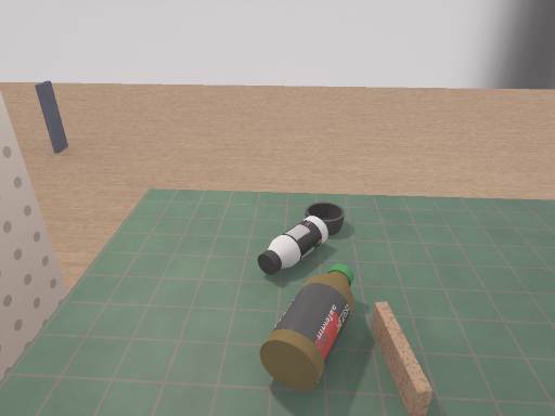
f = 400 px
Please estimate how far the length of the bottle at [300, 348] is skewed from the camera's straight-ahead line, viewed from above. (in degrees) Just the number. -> 27
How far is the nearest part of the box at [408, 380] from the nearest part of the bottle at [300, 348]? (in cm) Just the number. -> 2.1
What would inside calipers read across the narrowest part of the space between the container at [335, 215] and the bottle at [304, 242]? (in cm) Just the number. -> 1.3
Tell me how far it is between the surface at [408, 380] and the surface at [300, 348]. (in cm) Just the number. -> 9.9
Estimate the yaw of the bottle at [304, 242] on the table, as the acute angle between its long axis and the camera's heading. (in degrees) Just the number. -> 40
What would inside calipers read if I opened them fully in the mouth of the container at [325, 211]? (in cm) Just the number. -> 5.2
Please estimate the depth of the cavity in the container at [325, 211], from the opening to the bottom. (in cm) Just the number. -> 2.5
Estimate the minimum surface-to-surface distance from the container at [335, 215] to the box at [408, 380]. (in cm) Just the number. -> 18.3
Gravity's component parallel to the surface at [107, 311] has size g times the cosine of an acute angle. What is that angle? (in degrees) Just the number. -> 90
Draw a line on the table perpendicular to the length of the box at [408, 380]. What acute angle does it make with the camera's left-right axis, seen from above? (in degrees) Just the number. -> 7
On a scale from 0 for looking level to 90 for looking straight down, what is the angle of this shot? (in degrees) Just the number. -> 29
